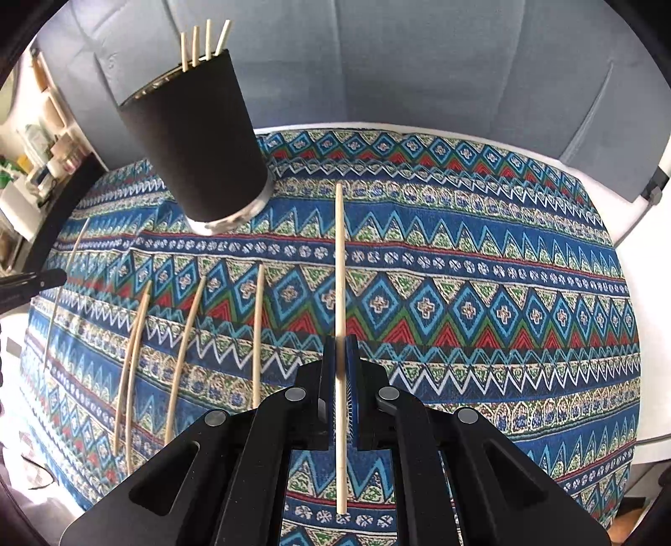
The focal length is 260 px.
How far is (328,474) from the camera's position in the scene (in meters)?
0.14

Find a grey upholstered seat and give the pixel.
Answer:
(420, 63)

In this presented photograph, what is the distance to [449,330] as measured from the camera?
18.2cm

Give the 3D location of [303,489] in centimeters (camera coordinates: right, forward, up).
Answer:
(-2.2, 13.6, -14.7)

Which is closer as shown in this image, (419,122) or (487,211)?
(487,211)

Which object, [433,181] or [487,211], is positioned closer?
[487,211]

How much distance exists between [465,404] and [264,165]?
291 millimetres

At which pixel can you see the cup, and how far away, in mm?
(197, 139), 163 mm

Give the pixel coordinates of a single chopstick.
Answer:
(341, 261)

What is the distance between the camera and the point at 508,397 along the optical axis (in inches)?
5.90

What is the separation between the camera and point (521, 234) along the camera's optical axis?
21.6 cm

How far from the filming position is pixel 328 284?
0.21m

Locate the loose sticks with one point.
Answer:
(183,351)

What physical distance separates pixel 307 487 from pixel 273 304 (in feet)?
0.48

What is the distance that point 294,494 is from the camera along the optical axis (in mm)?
134

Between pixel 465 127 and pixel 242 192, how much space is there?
0.981 feet

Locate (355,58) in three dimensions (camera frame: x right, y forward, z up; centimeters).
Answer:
(2.3, 21.8, 25.9)

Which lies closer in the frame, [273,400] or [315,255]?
[273,400]

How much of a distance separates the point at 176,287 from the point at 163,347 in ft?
0.20

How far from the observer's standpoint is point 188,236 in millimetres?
252

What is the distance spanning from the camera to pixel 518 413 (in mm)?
143
